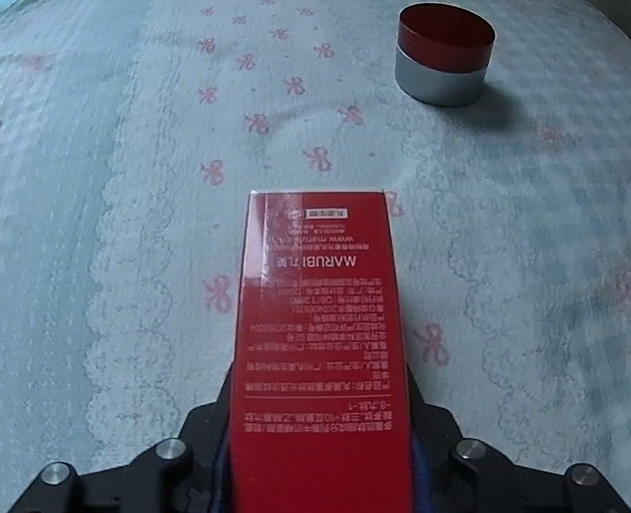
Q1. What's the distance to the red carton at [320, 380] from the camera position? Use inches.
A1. 3.4 in

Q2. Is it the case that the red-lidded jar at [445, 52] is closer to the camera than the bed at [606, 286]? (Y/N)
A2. N

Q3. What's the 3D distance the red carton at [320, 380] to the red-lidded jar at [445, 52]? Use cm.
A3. 16.5 cm

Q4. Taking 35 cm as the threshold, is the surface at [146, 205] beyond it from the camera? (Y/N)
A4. N

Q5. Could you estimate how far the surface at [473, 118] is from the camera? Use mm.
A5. 187 mm

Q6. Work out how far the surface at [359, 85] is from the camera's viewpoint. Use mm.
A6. 203 mm

